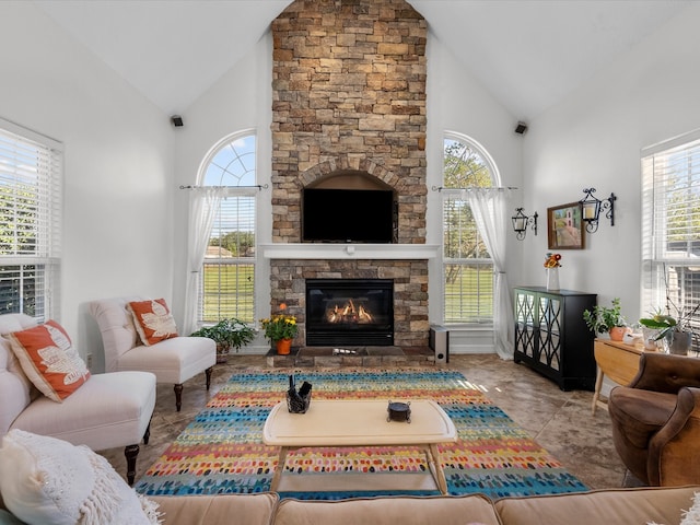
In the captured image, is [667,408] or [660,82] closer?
[667,408]

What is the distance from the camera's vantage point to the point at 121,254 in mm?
3727

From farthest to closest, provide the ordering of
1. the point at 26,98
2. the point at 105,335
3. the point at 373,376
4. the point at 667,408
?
the point at 373,376 > the point at 105,335 > the point at 26,98 > the point at 667,408

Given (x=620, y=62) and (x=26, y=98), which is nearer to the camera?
(x=26, y=98)

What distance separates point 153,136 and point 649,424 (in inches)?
201

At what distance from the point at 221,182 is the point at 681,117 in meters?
4.79

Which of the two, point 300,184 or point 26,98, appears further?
point 300,184

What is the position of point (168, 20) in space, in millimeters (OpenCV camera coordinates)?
(-1732, -2318, 3535)

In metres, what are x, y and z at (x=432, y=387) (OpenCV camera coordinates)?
(0.81, 1.23, 3.63)

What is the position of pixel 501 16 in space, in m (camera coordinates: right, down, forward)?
(1.60, -2.59, 3.90)

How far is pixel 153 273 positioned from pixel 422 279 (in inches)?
131

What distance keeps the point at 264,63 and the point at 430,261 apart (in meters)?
3.41

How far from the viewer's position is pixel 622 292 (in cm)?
336

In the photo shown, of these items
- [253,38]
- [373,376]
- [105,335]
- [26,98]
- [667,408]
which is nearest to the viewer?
[667,408]

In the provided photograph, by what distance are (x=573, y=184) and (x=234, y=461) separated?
4.21 meters

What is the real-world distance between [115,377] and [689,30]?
4.75 meters

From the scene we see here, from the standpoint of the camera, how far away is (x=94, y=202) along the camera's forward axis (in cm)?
330

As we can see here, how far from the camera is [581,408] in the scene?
3195 mm

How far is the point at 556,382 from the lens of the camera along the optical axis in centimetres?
375

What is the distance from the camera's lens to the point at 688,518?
3.49 feet

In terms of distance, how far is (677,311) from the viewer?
2896mm

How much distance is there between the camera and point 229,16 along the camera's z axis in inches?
159

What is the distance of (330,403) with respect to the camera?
2328 mm
